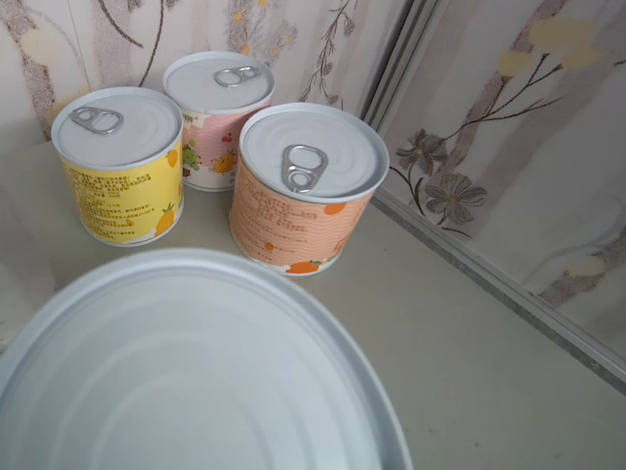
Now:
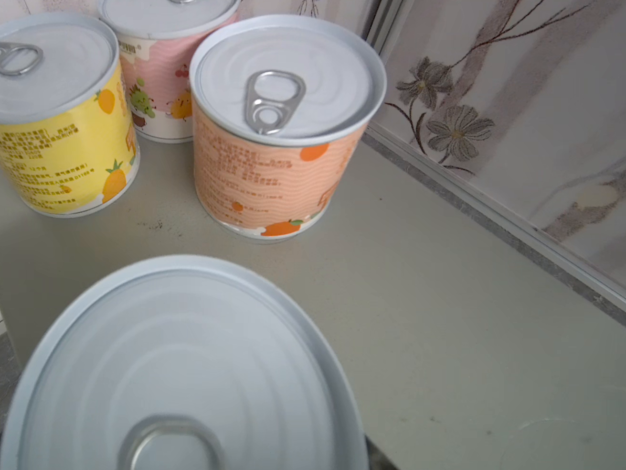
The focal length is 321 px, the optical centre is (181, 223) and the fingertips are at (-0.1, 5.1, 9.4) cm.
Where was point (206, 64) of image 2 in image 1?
[251, 135]
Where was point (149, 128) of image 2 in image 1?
[192, 178]
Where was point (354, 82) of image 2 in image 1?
[364, 159]
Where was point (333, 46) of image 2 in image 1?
[349, 130]
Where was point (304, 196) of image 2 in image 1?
[324, 242]
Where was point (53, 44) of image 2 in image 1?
[131, 111]
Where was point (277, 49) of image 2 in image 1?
[305, 129]
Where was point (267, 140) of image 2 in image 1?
[300, 197]
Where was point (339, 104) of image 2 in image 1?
[354, 174]
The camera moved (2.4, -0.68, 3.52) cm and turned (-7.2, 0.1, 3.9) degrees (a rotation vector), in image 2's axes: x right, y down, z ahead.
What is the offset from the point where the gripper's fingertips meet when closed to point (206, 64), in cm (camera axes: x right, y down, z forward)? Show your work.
Match in image 1: (251, 135)
Lens distortion: small
Corrected for the turn = (251, 135) rotated by (7.2, -0.1, -3.9) degrees = (246, 85)
Disparity in x = 246 − 206 = 40 px
Pixels from centre = 246 − 181 = 65 px
Depth = (focal length × move right − pixels from centre × move ahead) / disparity = (321 × 2.4 − 65 × 3.52) / 40 = (770.4 − 228.8) / 40 = 541.6 / 40 = 13.5 cm
Right of the camera ≈ 1.0 cm
Down from the camera ≈ -6.3 cm
Offset = (right, down, depth) − fingertips = (1.0, -6.3, 13.5) − (-0.1, 5.1, 9.4) = (1.1, -11.4, 4.1) cm
Is that point where the fingertips would close? no
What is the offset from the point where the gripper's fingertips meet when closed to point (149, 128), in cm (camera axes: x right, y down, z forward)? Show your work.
Match in image 1: (192, 178)
Lens distortion: small
Corrected for the turn = (192, 178) rotated by (7.2, -0.1, -3.9) degrees = (187, 135)
Disparity in x = 187 − 149 = 38 px
Pixels from centre = 187 − 181 = 6 px
Depth = (focal length × move right − pixels from centre × move ahead) / disparity = (321 × 2.4 − 6 × 3.52) / 38 = (770.4 − 21.12) / 38 = 749.28 / 38 = 19.7 cm
Right of the camera ≈ -2.0 cm
Down from the camera ≈ -5.5 cm
Offset = (right, down, depth) − fingertips = (-2.0, -5.5, 19.7) − (-0.1, 5.1, 9.4) = (-1.9, -10.6, 10.3) cm
Is that point where the fingertips would close? no
